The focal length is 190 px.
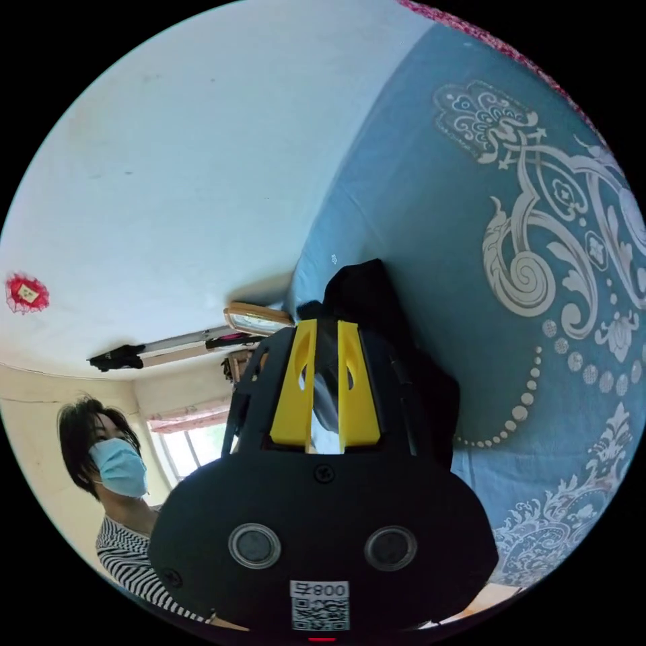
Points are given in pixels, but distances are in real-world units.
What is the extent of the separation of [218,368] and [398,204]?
4.630m

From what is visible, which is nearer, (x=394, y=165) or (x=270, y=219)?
(x=394, y=165)

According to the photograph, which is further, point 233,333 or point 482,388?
point 233,333

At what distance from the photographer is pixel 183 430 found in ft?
10.840

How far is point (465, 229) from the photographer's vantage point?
20.0 cm

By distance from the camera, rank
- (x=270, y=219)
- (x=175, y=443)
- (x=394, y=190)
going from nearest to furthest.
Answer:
(x=394, y=190) < (x=270, y=219) < (x=175, y=443)

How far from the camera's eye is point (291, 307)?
1.188m

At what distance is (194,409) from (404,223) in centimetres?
497.5

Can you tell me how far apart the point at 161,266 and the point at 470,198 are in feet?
3.114

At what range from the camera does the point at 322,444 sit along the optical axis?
4.161ft

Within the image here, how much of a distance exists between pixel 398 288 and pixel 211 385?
4.636 meters

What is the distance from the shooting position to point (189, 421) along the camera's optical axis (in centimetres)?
344.6

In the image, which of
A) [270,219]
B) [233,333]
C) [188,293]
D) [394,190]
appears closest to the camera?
[394,190]

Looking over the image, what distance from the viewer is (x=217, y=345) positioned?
65.47 inches

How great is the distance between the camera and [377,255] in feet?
1.268

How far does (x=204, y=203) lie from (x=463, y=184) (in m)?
0.606

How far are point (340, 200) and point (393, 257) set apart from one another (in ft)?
0.805

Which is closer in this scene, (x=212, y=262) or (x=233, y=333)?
(x=212, y=262)

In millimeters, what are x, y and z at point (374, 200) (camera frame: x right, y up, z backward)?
(103, 269, -340)

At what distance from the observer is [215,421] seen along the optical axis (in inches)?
141.12

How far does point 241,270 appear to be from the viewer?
841 mm

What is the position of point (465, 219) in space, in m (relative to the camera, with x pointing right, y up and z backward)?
(0.195, 0.151, -0.194)

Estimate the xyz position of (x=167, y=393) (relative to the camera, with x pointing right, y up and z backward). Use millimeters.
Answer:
(-3754, -1563, -3402)
